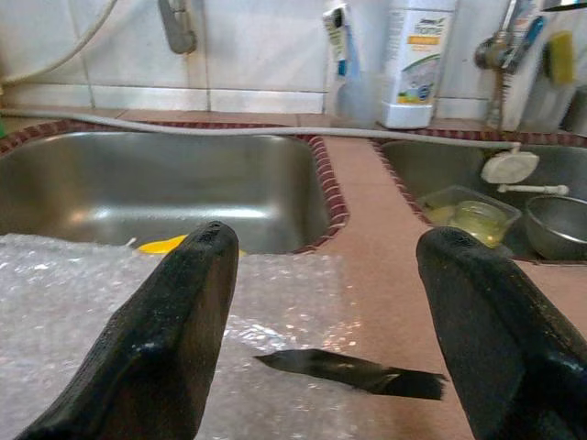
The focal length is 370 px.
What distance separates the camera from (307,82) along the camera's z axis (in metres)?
0.609

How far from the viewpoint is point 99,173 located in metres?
0.568

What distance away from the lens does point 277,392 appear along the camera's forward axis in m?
0.168

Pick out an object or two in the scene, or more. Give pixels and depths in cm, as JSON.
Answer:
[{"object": "dark strip", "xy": [353, 371], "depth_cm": 18.5}]

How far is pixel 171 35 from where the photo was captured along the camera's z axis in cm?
50.0

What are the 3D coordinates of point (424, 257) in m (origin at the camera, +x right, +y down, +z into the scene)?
(0.036, 0.012, 0.102)

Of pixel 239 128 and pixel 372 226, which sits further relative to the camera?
pixel 239 128

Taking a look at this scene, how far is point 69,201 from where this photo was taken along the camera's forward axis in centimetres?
55.7

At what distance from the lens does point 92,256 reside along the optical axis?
0.229 m

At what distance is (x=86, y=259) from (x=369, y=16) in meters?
0.531

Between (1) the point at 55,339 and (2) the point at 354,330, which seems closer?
(1) the point at 55,339

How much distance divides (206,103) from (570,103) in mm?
592

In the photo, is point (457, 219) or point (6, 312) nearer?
point (6, 312)

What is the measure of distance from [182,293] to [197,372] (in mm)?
16

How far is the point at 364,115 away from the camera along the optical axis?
52.8 cm

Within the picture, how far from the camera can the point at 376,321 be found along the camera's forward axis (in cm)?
22.6

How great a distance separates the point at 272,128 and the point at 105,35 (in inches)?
11.66

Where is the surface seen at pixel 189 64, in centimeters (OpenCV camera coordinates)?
(-16.5, -23.8, 58.6)
